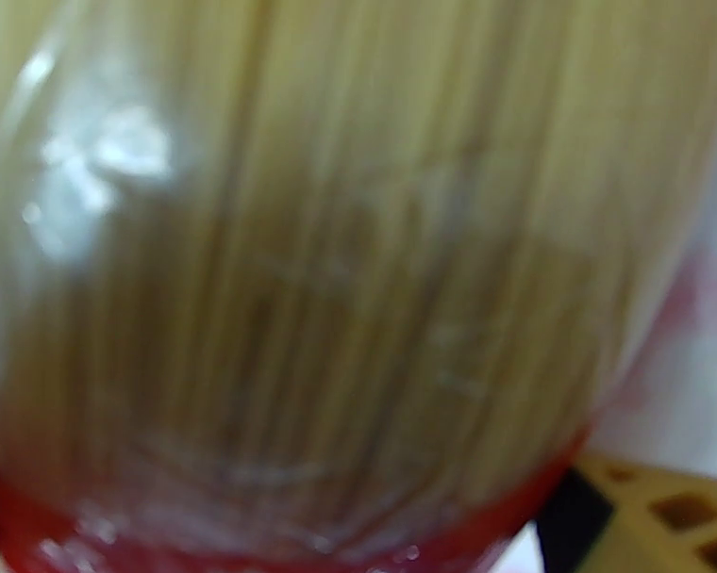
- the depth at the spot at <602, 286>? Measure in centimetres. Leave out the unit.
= 6
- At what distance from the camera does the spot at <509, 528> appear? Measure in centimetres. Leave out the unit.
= 8
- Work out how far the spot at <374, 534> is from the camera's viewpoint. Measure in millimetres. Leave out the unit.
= 71
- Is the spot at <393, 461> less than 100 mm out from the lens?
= Yes.
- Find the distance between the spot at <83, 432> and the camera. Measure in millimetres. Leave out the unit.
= 63
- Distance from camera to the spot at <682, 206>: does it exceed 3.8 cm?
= Yes.
